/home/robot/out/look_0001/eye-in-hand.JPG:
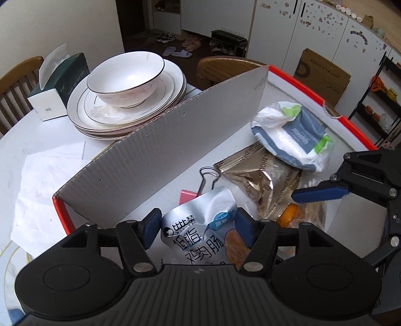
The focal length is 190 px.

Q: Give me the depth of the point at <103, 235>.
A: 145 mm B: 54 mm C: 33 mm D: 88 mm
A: D: 88 mm
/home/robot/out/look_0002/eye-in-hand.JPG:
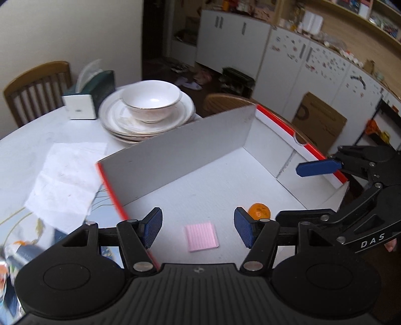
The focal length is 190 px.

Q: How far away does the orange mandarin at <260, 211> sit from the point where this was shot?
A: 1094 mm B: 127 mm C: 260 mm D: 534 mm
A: C: 260 mm
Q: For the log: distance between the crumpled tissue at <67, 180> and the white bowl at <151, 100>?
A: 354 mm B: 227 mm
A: B: 227 mm
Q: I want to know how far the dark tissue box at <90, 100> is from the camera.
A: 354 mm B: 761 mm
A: A: 354 mm
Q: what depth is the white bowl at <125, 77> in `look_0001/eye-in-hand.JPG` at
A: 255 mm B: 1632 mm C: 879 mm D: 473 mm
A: A: 255 mm
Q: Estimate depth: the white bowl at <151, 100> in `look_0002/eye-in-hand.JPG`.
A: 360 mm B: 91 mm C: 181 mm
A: A: 360 mm
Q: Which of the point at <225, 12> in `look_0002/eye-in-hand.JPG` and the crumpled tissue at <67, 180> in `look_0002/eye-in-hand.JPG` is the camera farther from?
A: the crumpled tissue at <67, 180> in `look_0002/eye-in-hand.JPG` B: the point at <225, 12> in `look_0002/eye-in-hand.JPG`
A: B: the point at <225, 12> in `look_0002/eye-in-hand.JPG`
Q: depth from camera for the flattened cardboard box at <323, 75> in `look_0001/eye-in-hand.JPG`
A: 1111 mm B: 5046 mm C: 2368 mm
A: A: 1111 mm
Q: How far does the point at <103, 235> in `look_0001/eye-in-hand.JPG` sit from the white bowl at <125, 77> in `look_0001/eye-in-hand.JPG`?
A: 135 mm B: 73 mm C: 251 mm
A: C: 251 mm
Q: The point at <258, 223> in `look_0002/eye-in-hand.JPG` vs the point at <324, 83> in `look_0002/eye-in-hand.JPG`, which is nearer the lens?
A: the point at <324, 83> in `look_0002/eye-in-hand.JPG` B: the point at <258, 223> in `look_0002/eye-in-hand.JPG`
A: B: the point at <258, 223> in `look_0002/eye-in-hand.JPG`
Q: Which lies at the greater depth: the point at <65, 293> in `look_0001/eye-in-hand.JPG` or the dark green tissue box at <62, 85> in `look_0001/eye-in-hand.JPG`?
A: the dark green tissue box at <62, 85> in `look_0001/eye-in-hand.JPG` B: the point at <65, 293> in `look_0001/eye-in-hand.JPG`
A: A: the dark green tissue box at <62, 85> in `look_0001/eye-in-hand.JPG`
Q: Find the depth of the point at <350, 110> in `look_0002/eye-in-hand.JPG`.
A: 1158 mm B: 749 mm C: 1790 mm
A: A: 1158 mm
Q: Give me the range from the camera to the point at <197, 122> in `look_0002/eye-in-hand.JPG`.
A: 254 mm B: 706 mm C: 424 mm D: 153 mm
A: A: 254 mm
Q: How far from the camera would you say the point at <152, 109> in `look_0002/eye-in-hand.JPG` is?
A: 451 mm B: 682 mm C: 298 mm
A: C: 298 mm
